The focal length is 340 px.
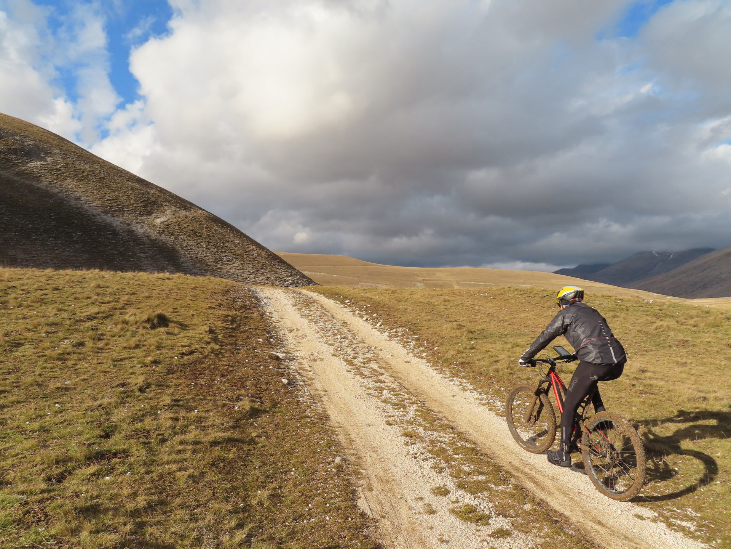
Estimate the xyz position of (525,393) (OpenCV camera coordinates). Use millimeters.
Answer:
(4131, 3092, 8851)

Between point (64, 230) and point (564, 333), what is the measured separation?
5891 cm

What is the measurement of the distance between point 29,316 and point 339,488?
15.9m

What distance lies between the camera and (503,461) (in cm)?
777

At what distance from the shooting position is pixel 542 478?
7060 mm

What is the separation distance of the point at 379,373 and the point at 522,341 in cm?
817

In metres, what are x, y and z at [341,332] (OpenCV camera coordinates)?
(-1.44, 3.45, 20.05)

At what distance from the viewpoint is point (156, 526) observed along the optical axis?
5337 millimetres

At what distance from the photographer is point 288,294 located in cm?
3308

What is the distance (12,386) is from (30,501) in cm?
570

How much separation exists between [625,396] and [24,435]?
16451mm

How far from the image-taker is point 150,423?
8.32 metres

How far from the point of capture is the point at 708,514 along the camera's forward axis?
19.6 feet

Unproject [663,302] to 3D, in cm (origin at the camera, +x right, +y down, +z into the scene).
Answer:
(2297, 219, 2648)

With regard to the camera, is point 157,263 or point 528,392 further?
point 157,263

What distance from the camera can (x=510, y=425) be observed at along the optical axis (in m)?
8.86

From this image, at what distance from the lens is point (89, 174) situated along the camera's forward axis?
62.5 meters

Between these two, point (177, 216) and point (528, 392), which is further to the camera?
point (177, 216)

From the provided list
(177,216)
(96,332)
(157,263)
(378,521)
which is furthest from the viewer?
(177,216)

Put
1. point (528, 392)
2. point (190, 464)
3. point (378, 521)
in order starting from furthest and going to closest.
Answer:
point (528, 392), point (190, 464), point (378, 521)

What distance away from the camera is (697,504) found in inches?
245

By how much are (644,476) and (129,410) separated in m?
11.3

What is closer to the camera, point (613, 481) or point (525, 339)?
point (613, 481)
